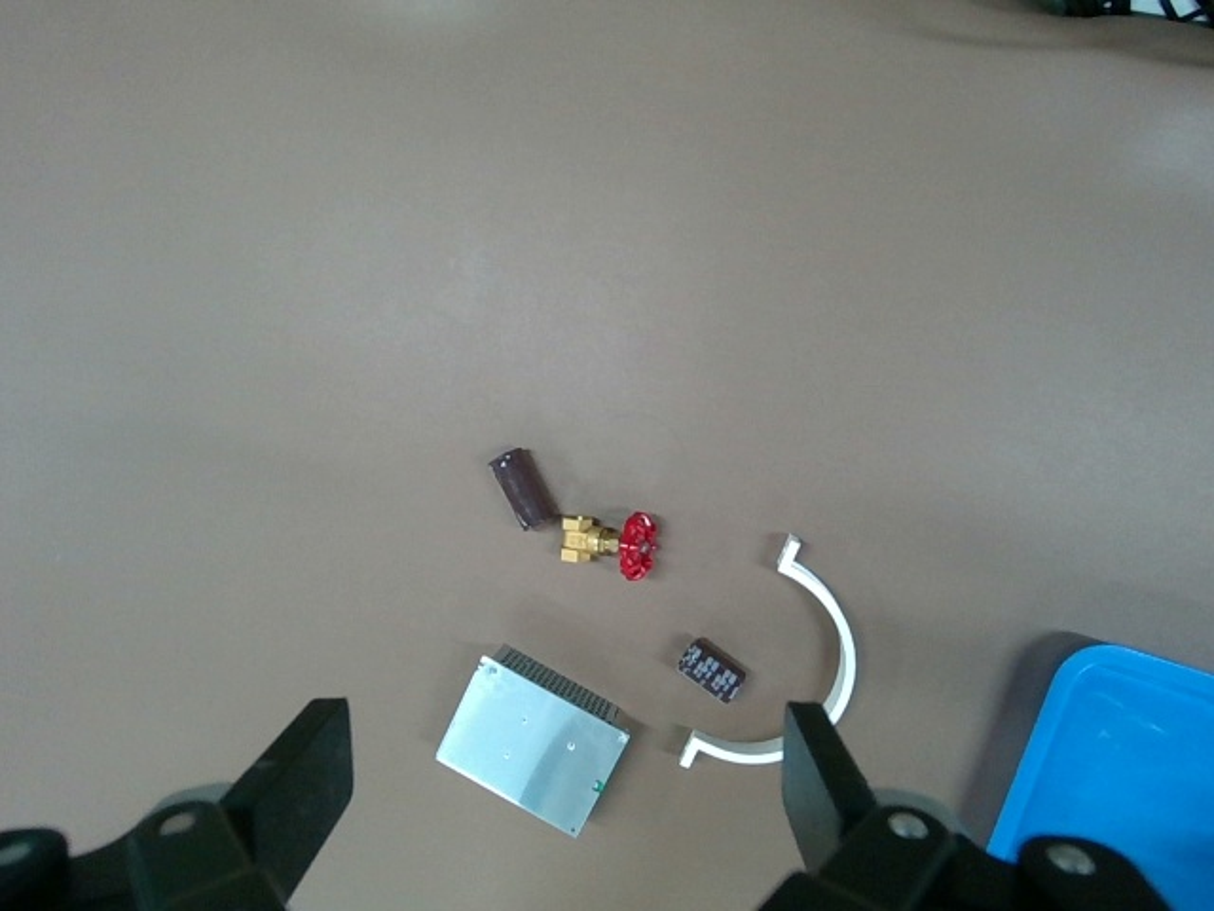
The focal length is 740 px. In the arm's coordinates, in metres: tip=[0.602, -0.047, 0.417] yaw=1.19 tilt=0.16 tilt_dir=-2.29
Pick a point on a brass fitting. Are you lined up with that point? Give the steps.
Brass fitting: pixel (588, 539)
Going straight down, the gripper lands at: (679, 521)
Gap right in the picture ≈ -0.069 m
Gap up in the picture ≈ -0.010 m
Picture right, in the arm's axes = (cos(yaw), sin(yaw)) = (cos(1.19), sin(1.19)) = (0.372, 0.928)
Picture up, in the arm's axes = (-sin(yaw), cos(yaw)) = (-0.928, 0.372)
Move = gap right × picture right + gap up × picture up = -0.069 × (0.372, 0.928) + (-0.010) × (-0.928, 0.372) = (-0.016, -0.068) m
Goal = tip + move = (0.602, -0.047) + (-0.016, -0.068) = (0.586, -0.115) m
Distance to move = √((-0.016)² + (-0.068)²) = 0.070 m
Lined up (within 0.02 m)? 0.070 ≥ 0.02, so no
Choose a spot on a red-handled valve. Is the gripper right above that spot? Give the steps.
Red-handled valve: pixel (638, 536)
Going straight down, the gripper lands at: (679, 521)
Gap right in the picture ≈ -0.029 m
Gap up in the picture ≈ -0.006 m
Picture right, in the arm's axes = (cos(yaw), sin(yaw)) = (cos(1.19), sin(1.19)) = (0.372, 0.928)
Picture up, in the arm's axes = (-sin(yaw), cos(yaw)) = (-0.928, 0.372)
Move = gap right × picture right + gap up × picture up = -0.029 × (0.372, 0.928) + (-0.006) × (-0.928, 0.372) = (-0.005, -0.029) m
Goal = tip + move = (0.602, -0.047) + (-0.005, -0.029) = (0.597, -0.076) m
Distance to move = √((-0.005)² + (-0.029)²) = 0.029 m
Lined up (within 0.02 m)? 0.029 ≥ 0.02, so no
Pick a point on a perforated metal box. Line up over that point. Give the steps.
Perforated metal box: pixel (537, 739)
Going straight down, the gripper lands at: (679, 521)
Gap right in the picture ≈ -0.112 m
Gap up in the picture ≈ -0.165 m
Picture right, in the arm's axes = (cos(yaw), sin(yaw)) = (cos(1.19), sin(1.19)) = (0.372, 0.928)
Picture up, in the arm's axes = (-sin(yaw), cos(yaw)) = (-0.928, 0.372)
Move = gap right × picture right + gap up × picture up = -0.112 × (0.372, 0.928) + (-0.165) × (-0.928, 0.372) = (0.111, -0.165) m
Goal = tip + move = (0.602, -0.047) + (0.111, -0.165) = (0.713, -0.212) m
Distance to move = √(0.111² + (-0.165)²) = 0.199 m
Lined up before moving (within 0.02 m)? 0.199 ≥ 0.02, so no
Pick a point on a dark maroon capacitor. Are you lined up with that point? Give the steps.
Dark maroon capacitor: pixel (516, 473)
Going straight down, the gripper lands at: (679, 521)
Gap right in the picture ≈ -0.125 m
Gap up in the picture ≈ 0.041 m
Picture right, in the arm's axes = (cos(yaw), sin(yaw)) = (cos(1.19), sin(1.19)) = (0.372, 0.928)
Picture up, in the arm's axes = (-sin(yaw), cos(yaw)) = (-0.928, 0.372)
Move = gap right × picture right + gap up × picture up = -0.125 × (0.372, 0.928) + 0.041 × (-0.928, 0.372) = (-0.085, -0.101) m
Goal = tip + move = (0.602, -0.047) + (-0.085, -0.101) = (0.517, -0.148) m
Distance to move = √((-0.085)² + (-0.101)²) = 0.132 m
Lined up (within 0.02 m)? 0.132 ≥ 0.02, so no
